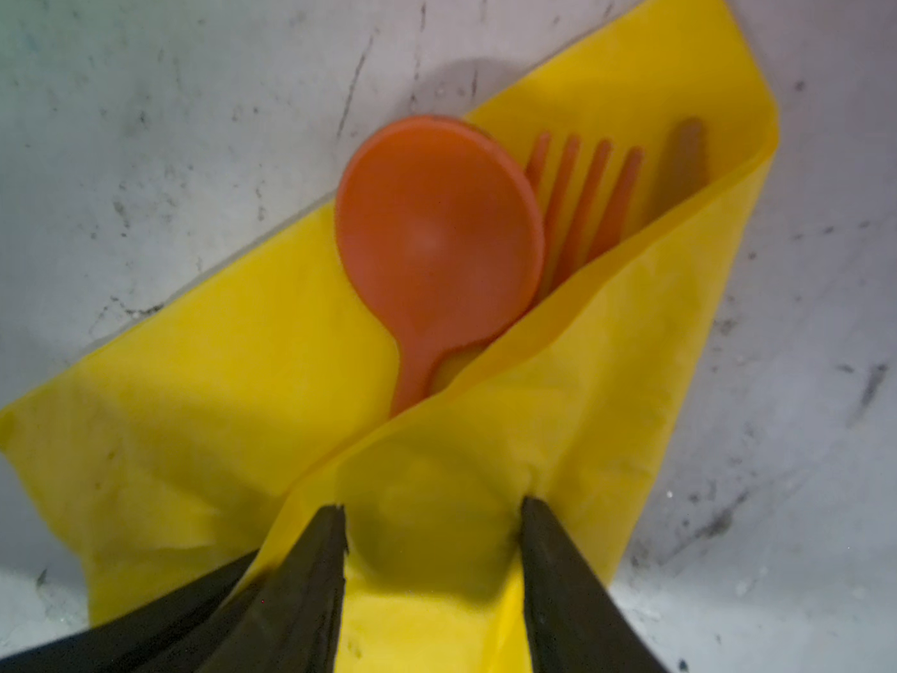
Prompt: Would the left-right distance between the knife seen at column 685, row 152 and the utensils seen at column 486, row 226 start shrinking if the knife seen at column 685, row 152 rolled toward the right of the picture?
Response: no

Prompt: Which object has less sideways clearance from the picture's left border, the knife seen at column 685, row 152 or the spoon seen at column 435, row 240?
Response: the spoon

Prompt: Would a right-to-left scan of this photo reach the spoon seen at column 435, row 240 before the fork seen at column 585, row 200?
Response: no

